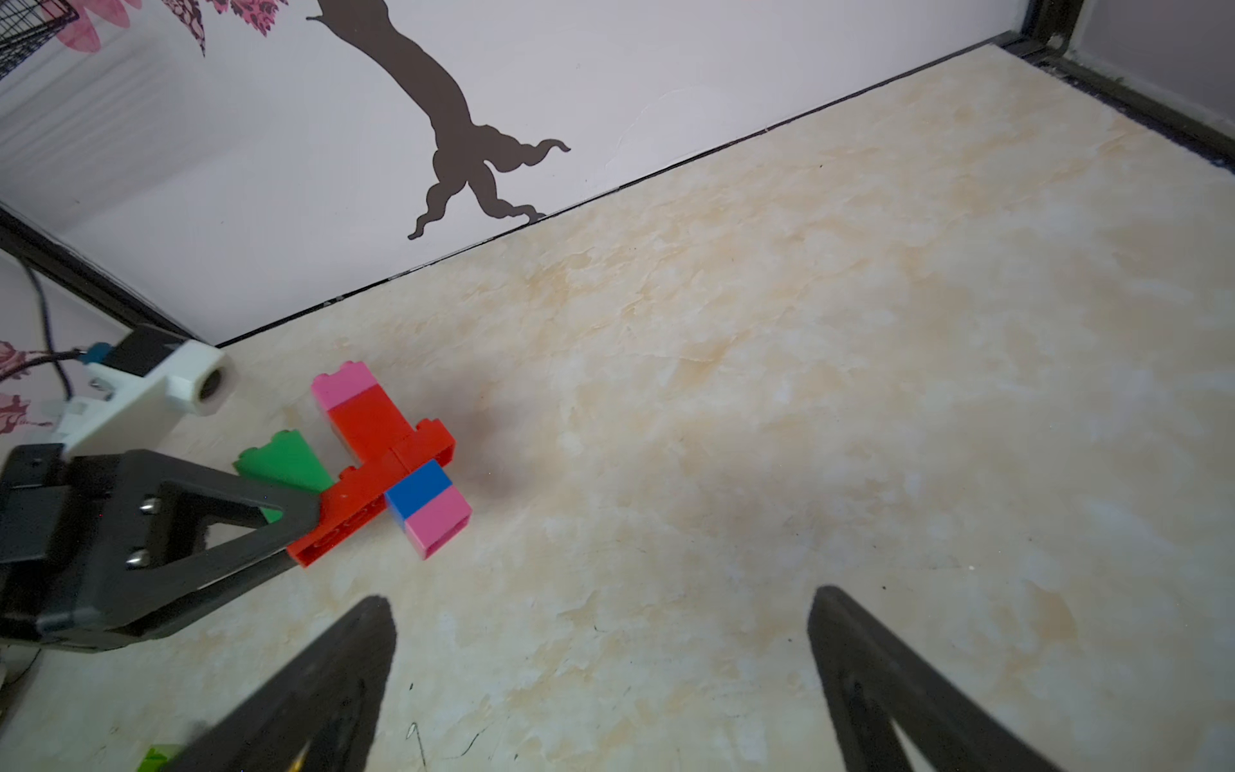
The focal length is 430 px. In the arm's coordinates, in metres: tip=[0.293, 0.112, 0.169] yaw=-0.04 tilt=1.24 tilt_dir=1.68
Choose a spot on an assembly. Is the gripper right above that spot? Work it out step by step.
Assembly: at (395, 455)
Where the gripper would land: (735, 716)
Gap right in the image ≈ -0.155 m
Gap up in the image ≈ 0.109 m
Image right, in the arm's axes = (cos(yaw), sin(yaw)) = (cos(-0.04), sin(-0.04)) = (0.999, -0.040)
Image up, in the arm's axes = (-sin(yaw), cos(yaw)) = (0.040, 0.999)
Move = gap right × image right + gap up × image up = -0.155 × (0.999, -0.040) + 0.109 × (0.040, 0.999) = (-0.150, 0.115) m
New position = tip + move = (0.293, 0.112) + (-0.150, 0.115) = (0.143, 0.227) m
Distance to move = √((-0.150)² + 0.115²) = 0.189 m
Lined up (within 0.02 m)? 0.189 ≥ 0.02, so no
